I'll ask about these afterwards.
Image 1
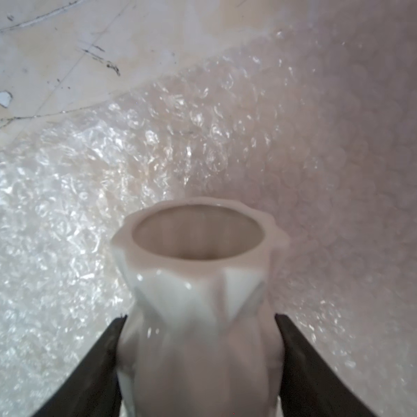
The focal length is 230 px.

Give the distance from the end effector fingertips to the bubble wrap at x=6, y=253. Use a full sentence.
The bubble wrap at x=6, y=253 sits 10.1 cm from the gripper's fingertips.
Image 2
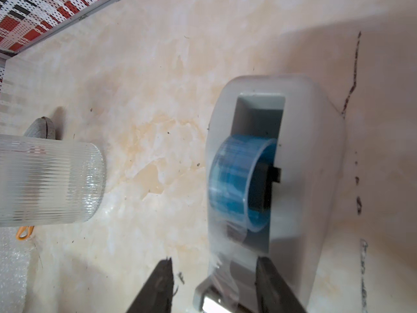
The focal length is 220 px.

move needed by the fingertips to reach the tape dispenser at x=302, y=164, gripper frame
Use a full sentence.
In the tool frame, the tape dispenser at x=302, y=164 is offset from the fingertips by 3.5 cm right, 4.6 cm up and 1.2 cm forward.
